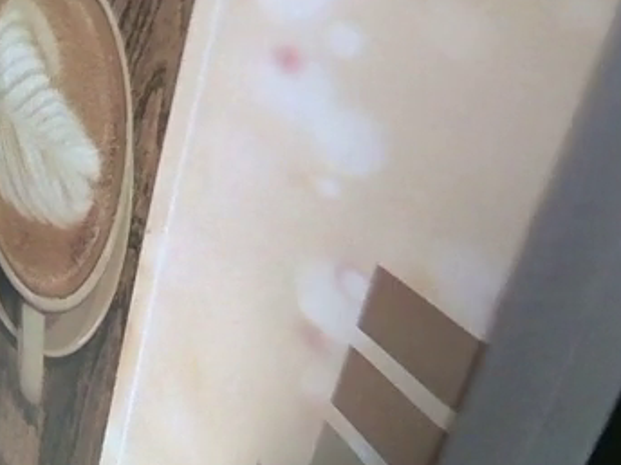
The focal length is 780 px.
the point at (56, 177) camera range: 13.9 centimeters
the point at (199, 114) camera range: 11.1 centimeters
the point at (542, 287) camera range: 8.4 centimeters
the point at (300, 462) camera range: 10.0 centimeters
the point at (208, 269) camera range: 11.1 centimeters
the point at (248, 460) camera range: 10.7 centimeters
